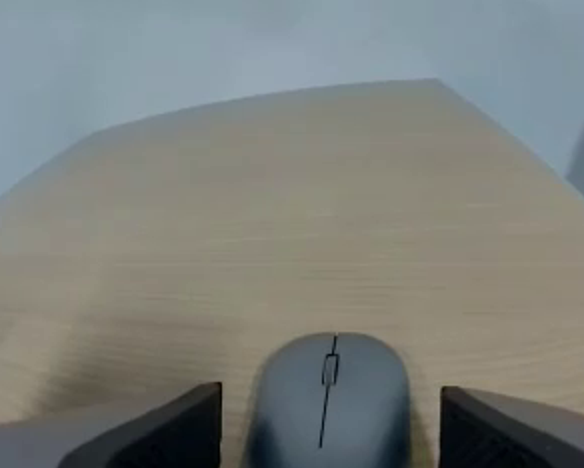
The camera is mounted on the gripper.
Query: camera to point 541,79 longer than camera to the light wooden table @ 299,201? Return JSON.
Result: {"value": true}
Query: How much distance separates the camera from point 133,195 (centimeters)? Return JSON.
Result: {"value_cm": 35.7}
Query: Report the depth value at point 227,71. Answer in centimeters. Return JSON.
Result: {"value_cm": 69.1}
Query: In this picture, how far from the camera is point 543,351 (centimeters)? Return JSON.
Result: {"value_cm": 11.3}
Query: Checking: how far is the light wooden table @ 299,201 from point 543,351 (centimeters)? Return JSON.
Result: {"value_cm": 21.3}
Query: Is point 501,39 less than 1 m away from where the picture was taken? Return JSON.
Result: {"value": true}
